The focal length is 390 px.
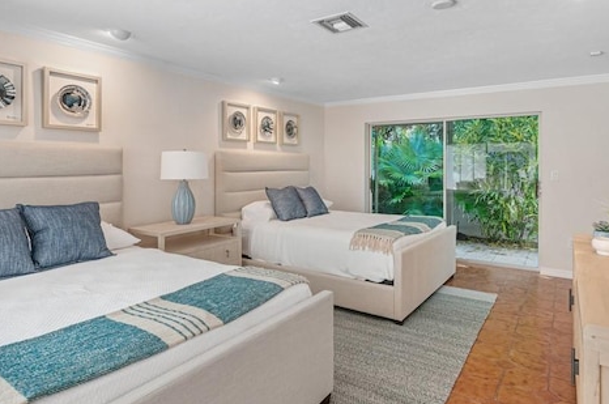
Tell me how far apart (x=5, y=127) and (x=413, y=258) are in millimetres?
3222

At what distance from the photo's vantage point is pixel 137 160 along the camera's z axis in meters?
3.64

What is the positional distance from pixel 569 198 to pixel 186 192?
4.20 metres

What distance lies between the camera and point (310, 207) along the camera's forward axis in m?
4.62

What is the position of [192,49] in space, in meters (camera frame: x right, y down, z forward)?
(-0.96, -1.33, 3.35)

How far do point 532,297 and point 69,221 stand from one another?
4.01 m

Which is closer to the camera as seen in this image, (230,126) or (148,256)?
(148,256)

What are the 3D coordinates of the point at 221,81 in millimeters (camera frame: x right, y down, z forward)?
(-929, -1367, 4374)

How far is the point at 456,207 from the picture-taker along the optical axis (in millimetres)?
5282

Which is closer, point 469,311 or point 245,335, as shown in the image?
point 245,335

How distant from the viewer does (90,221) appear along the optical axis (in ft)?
8.93

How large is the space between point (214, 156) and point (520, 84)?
3692mm

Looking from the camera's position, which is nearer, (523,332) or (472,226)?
(523,332)

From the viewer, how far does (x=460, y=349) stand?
2.73 meters

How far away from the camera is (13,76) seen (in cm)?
284

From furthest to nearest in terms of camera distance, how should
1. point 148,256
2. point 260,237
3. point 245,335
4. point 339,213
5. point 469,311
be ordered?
1. point 339,213
2. point 260,237
3. point 469,311
4. point 148,256
5. point 245,335

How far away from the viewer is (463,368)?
8.21 ft

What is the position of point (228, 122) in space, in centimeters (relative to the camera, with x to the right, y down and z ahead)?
(-86, -91, 442)

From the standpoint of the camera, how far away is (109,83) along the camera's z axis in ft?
11.2

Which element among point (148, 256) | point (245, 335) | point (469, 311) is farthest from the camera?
point (469, 311)

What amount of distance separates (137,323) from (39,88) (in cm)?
238

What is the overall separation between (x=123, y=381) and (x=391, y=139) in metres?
5.09

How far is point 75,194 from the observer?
3.10 m
